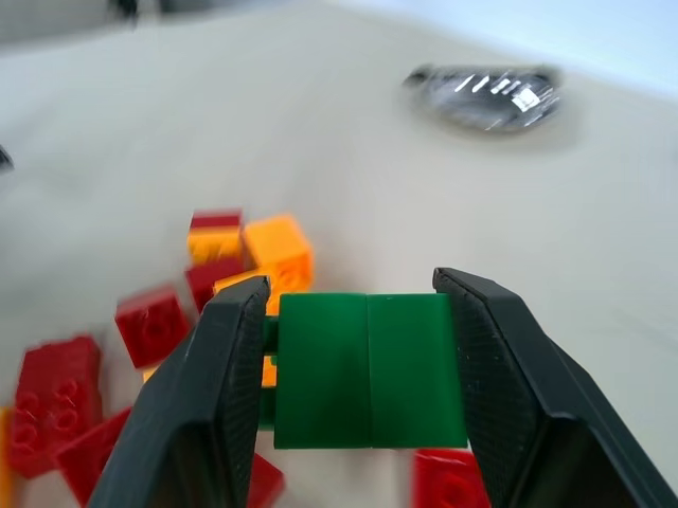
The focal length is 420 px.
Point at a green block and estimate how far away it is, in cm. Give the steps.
Location: (369, 369)
Edges: (277, 371), (457, 370)
Span in pixels = sqrt((457 - 277)^2 + (371 - 370)^2) = 180 px
Physical span ≈ 3.7 cm
Depth = focal length * physical span / span in pixels = 420 * 3.7 / 180 = 8.6 cm
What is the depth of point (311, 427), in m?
0.08
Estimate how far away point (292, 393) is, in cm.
8.4
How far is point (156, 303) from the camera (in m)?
0.21
